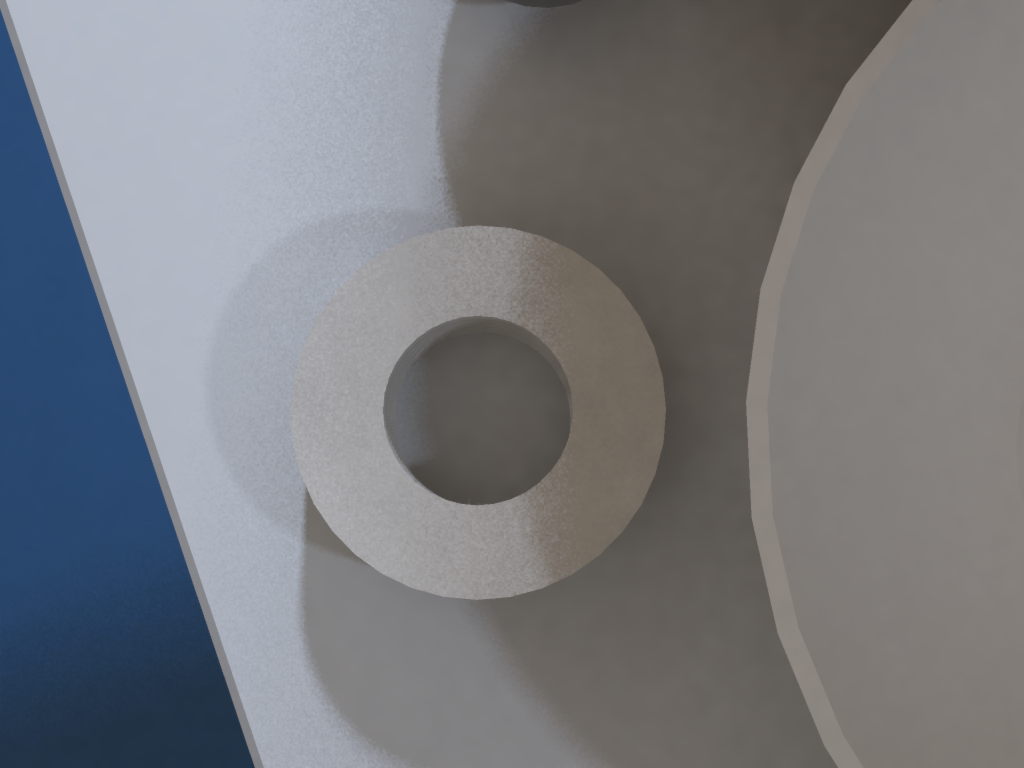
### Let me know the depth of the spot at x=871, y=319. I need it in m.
0.232 meters

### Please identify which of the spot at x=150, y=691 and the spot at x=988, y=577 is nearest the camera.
the spot at x=988, y=577

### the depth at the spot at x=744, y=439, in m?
0.253 meters

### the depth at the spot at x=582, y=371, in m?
0.235 meters

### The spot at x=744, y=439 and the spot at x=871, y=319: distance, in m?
0.034 meters

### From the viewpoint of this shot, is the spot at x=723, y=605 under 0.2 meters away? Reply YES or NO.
NO

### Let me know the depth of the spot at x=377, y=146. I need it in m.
0.260 meters

